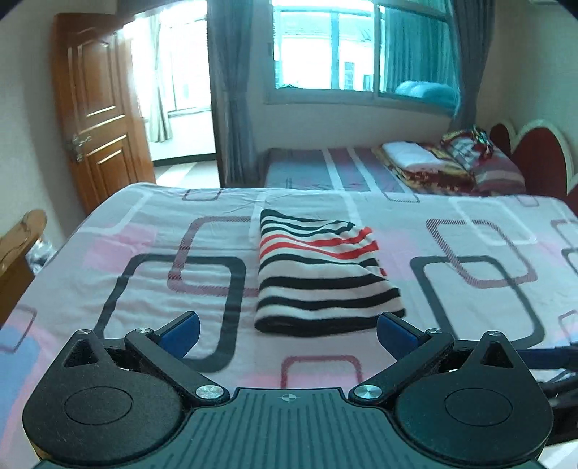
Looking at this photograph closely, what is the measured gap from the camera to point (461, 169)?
1478 mm

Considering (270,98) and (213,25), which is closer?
(213,25)

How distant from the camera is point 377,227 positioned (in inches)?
24.19

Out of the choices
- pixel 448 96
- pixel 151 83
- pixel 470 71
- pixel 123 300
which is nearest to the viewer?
pixel 123 300

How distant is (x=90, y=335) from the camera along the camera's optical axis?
77 mm

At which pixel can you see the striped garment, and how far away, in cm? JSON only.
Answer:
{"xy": [322, 277], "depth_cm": 41.4}

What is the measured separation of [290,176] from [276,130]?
0.633 meters

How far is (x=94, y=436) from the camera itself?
36 millimetres

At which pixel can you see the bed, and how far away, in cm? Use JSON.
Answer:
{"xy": [108, 231], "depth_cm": 55.8}

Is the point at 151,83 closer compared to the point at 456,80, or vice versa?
the point at 456,80

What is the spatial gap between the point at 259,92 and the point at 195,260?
178.4 cm

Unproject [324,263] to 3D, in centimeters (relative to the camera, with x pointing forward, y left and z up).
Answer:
(43.4, -5.6, -2.4)

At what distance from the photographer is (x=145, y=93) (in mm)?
2926

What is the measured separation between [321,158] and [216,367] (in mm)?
1757

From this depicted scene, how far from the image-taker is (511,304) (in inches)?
15.46

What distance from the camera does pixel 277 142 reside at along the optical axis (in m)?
2.038

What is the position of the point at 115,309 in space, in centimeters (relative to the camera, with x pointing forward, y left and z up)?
(40.2, 31.1, -10.9)

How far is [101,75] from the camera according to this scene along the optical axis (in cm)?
130.6

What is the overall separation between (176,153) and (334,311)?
142.66 inches
